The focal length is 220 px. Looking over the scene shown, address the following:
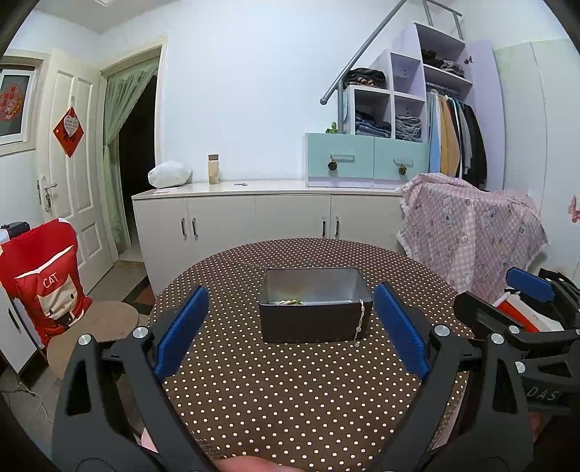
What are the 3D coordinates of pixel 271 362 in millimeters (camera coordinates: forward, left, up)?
(232, 24, -166)

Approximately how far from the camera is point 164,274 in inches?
47.84

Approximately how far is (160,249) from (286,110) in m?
1.20

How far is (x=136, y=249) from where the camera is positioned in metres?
2.03

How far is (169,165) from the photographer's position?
1.30m

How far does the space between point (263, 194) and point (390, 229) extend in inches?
27.29

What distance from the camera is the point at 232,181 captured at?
1443mm

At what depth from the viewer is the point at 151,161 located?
5.967 feet

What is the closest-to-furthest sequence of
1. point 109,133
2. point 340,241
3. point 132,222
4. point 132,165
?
1. point 340,241
2. point 109,133
3. point 132,165
4. point 132,222

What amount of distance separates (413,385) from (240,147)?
5.030ft

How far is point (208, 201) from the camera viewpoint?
3.566 ft

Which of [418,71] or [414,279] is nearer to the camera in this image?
[414,279]

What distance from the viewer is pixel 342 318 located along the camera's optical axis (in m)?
0.25

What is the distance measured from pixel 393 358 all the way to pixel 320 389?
103 mm

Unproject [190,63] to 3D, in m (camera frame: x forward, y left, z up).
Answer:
(1.240, 0.766, 1.215)

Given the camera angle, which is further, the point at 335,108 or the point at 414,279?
the point at 335,108

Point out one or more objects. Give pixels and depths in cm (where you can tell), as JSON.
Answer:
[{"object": "brown dotted cloth", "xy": [290, 392], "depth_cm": 19.1}, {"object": "white cabinet", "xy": [268, 218], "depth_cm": 111.7}, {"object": "dark metal box", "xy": [315, 319], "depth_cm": 25.1}, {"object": "thin pale chain", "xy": [359, 319]}, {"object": "red cover", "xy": [39, 279]}]

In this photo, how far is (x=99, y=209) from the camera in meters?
1.56
